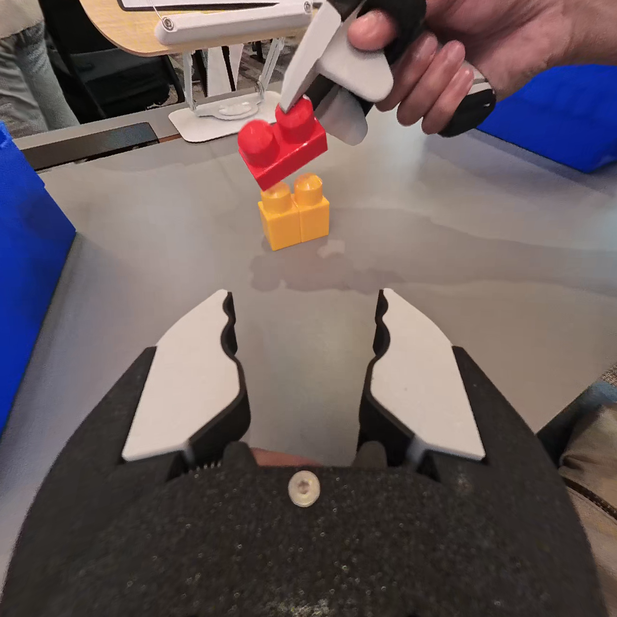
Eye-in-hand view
| lens-to-point (546, 330) distance | 20.0 centimetres |
| lens-to-point (479, 354) distance | 19.1 centimetres |
| lens-to-point (370, 418) distance | 7.2 centimetres |
| lens-to-point (329, 450) distance | 15.9 centimetres |
| lens-to-point (165, 304) distance | 23.1 centimetres |
| lens-to-point (459, 132) distance | 20.3 centimetres |
